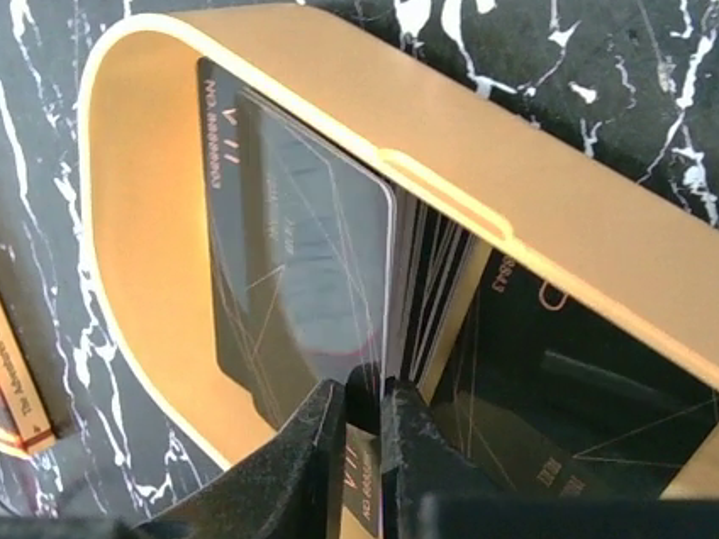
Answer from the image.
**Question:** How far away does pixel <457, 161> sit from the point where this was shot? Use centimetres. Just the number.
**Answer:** 11.2

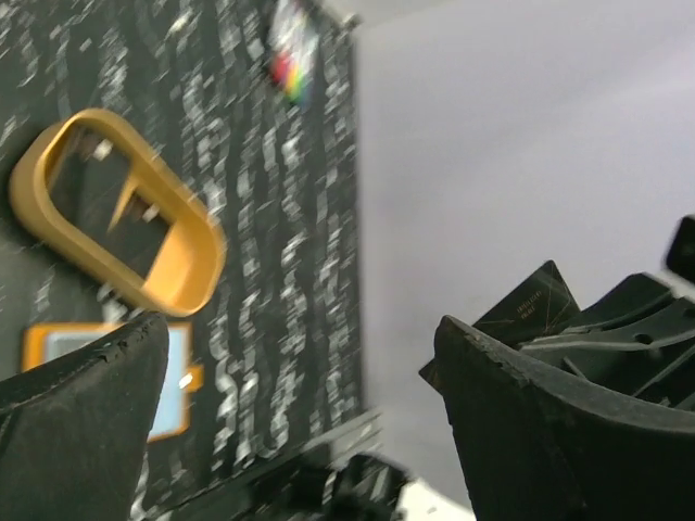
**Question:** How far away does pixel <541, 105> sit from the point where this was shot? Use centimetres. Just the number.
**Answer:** 77.9

